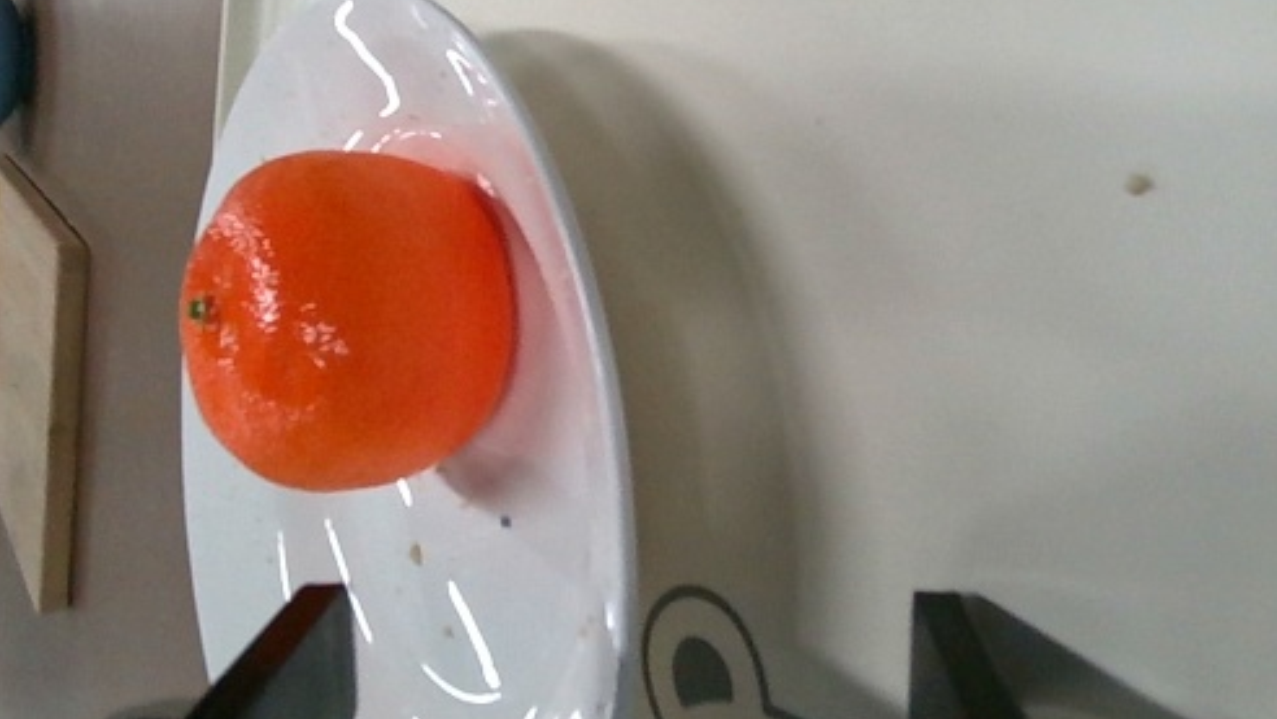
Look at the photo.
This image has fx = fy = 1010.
Which side should I shove the tray located at (1003, 27) from, left or right, so it slides out of the frame across the more distant side edge?
=> right
Panning which way, left or right, would carry the cutting board located at (29, 406) out of view before it ever reaches the centre?
=> right
